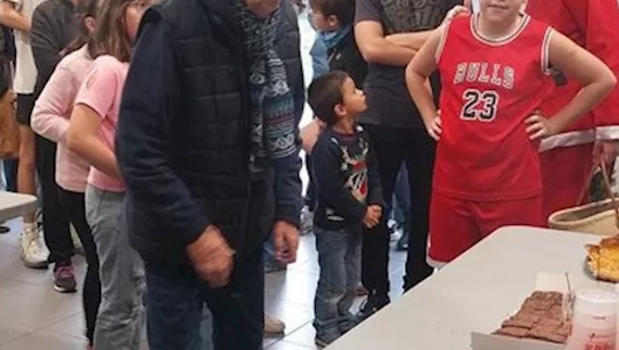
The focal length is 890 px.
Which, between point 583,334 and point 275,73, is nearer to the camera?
point 583,334

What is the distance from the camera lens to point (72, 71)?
245 cm

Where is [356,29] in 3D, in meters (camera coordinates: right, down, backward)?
(0.16, -0.49, -3.01)

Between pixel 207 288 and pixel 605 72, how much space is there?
49.2 inches

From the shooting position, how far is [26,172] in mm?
4045

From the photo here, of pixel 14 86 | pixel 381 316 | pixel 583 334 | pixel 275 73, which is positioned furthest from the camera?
pixel 14 86

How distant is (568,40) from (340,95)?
2.64 ft

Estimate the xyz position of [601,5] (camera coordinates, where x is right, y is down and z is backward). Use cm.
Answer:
(82, -48, -260)

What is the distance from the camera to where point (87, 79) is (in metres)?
2.16

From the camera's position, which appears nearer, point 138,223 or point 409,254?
point 138,223

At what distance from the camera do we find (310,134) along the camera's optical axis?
2.96 meters

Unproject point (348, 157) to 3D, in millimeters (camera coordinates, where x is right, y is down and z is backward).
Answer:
(122, -61, -2936)

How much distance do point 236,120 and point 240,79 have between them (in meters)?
0.08

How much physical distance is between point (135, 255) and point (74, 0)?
42.8 inches

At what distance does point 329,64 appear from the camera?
11.6 ft

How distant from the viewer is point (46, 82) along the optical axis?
3.23 m

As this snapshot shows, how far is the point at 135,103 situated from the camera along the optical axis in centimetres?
164

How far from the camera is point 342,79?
298 cm

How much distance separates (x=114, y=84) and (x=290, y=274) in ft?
6.79

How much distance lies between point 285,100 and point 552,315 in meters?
0.71

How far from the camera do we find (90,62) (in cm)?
243

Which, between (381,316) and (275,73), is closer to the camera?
(381,316)

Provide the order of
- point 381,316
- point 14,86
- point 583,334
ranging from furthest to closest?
point 14,86
point 381,316
point 583,334
